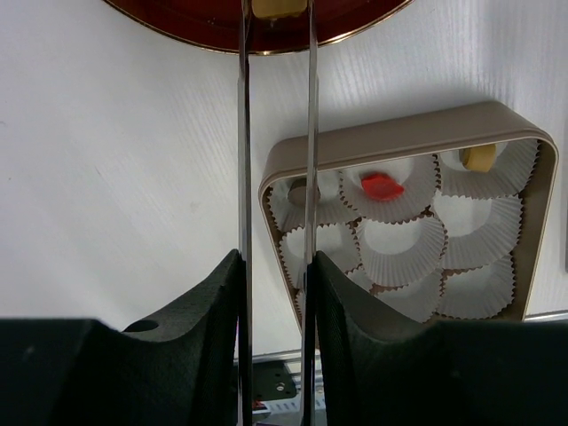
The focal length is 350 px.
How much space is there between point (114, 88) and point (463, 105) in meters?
0.252

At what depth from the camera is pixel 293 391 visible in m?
0.458

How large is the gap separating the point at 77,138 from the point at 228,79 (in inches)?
5.38

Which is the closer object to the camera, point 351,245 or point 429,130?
point 429,130

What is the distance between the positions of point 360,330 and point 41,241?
38.0 centimetres

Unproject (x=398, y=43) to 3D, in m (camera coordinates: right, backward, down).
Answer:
(0.074, -0.226, -0.112)

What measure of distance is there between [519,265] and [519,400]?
0.969 feet

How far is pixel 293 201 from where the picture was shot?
27.8 cm

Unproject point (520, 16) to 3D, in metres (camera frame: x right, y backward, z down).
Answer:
(0.145, -0.212, -0.122)

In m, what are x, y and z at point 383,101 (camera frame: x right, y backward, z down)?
(0.070, -0.247, -0.081)

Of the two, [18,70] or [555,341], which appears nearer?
[555,341]

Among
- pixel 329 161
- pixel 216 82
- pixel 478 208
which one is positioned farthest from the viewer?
pixel 478 208

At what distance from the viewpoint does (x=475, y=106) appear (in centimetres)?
23.8

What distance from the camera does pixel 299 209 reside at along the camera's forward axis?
0.920ft

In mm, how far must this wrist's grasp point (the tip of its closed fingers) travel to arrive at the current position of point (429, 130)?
143

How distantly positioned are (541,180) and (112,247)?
36.3cm

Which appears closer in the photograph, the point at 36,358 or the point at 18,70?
the point at 36,358

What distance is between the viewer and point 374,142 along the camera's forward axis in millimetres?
227

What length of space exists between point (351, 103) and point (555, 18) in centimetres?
13.0

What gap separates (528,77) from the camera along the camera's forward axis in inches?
9.07

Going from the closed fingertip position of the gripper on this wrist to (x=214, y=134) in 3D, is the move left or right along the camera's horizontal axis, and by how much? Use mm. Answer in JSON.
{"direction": "left", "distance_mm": 51}

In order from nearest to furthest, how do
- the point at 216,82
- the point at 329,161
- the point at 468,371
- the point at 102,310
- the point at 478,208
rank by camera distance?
the point at 468,371
the point at 329,161
the point at 216,82
the point at 478,208
the point at 102,310

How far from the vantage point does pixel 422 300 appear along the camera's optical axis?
0.314m

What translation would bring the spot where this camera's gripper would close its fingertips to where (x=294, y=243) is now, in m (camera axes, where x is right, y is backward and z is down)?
(0.012, -0.166, 0.008)

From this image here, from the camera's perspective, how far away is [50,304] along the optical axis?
15.78 inches

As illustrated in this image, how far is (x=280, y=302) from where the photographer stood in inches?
14.53

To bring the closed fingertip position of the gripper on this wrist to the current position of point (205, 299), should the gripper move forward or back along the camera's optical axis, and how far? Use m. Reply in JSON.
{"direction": "back", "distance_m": 0.057}
